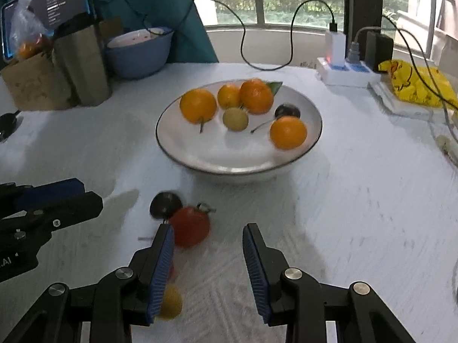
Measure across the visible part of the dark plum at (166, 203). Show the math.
Actual size ≈ 2.9 cm
Edges: (151, 216), (177, 194)
Apparent size = √((177 - 151)² + (216 - 194)²) = 34 px
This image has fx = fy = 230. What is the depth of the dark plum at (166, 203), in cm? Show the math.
Distance from the camera = focal length · actual size / apparent size = 230 · 2.9 / 34 = 19.6 cm
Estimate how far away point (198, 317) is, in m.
0.13
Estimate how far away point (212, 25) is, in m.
1.75
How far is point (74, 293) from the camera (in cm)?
6.7
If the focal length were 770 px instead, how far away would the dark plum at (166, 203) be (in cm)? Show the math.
Distance from the camera = focal length · actual size / apparent size = 770 · 2.9 / 34 = 65.7 cm
